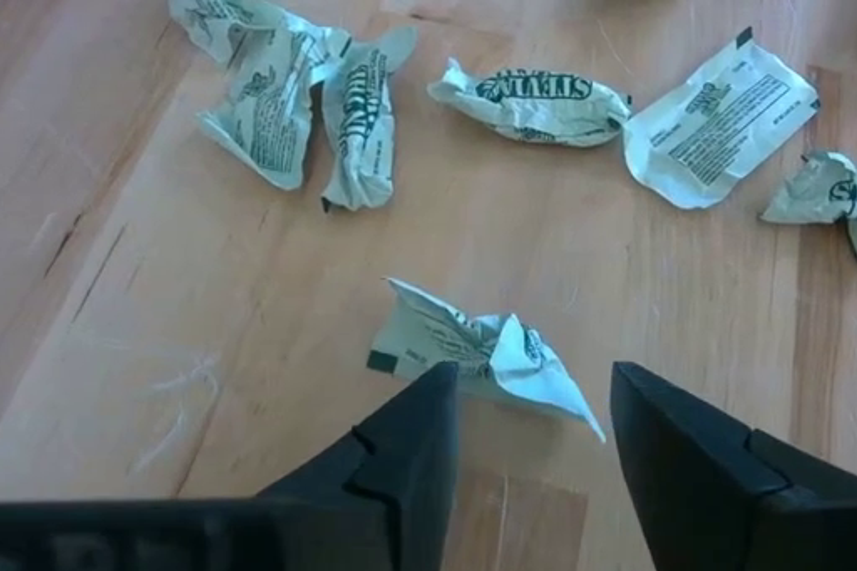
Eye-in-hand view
Projected onto the approach axis, the distance from the fingertips to the packet at pixel <712, 128> comes to 6.0 cm.
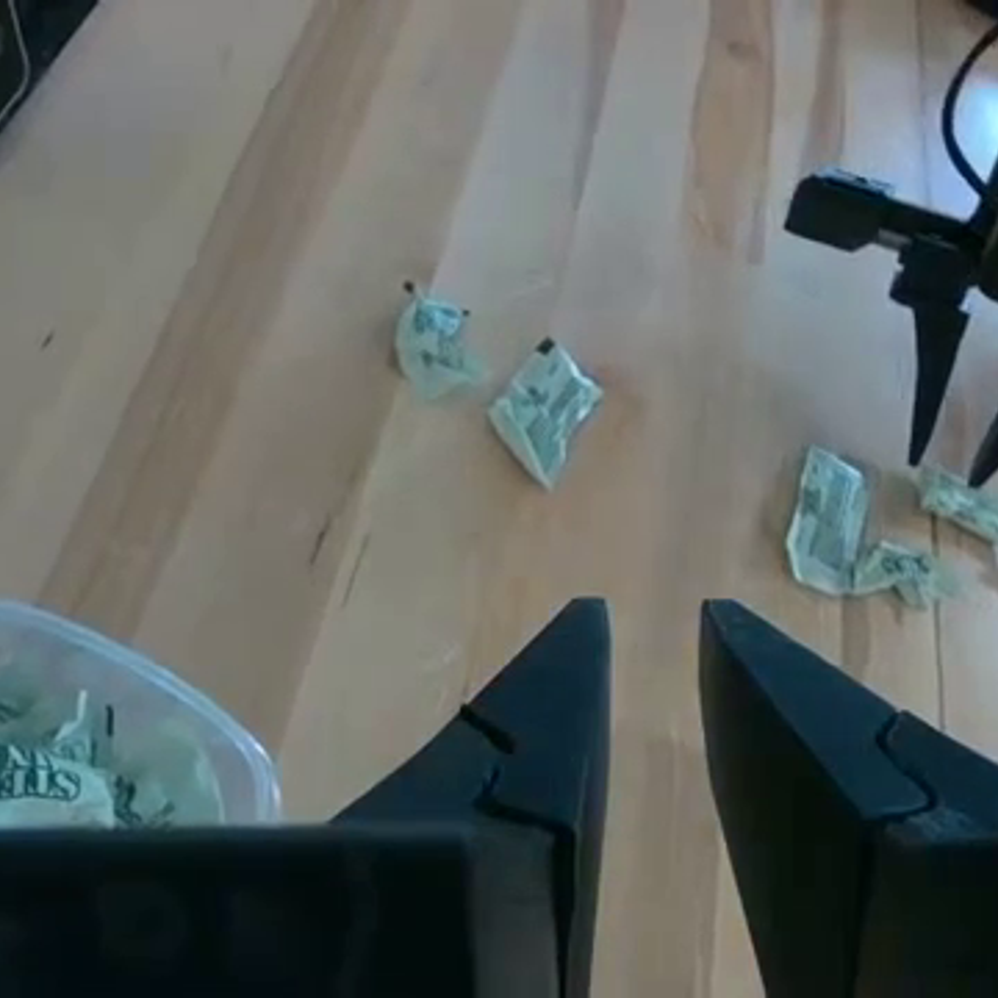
Projected onto the approach axis, the distance from the fingertips to the small packet at pixel <971, 508> comes to 25.5 cm.
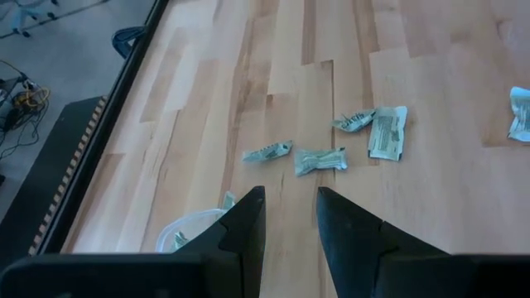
Projected onto the approach axis, the distance from the fingertips to the green packet at pixel <387, 136> comes to 16.3 cm.
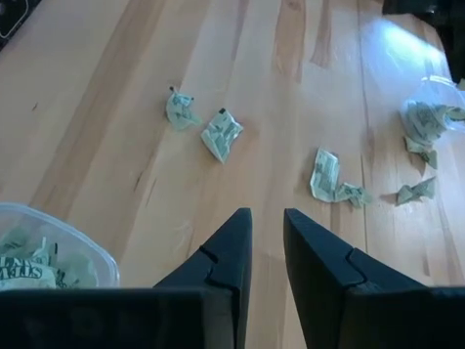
Projected onto the approach axis, the distance from the fingertips to the thin paper packet at pixel <219, 135> comes to 19.6 cm.
